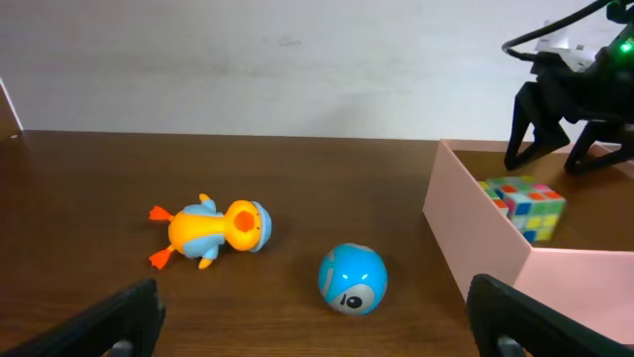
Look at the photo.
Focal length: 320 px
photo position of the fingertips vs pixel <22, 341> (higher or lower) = higher
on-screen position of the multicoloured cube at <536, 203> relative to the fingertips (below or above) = above
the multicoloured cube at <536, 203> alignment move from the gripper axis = right by 23 cm / down by 10 cm
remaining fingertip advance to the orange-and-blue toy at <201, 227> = 19 cm
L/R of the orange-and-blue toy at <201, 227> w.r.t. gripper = left
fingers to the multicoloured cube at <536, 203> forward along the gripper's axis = 22 cm
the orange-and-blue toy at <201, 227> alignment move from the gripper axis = left by 11 cm / down by 11 cm
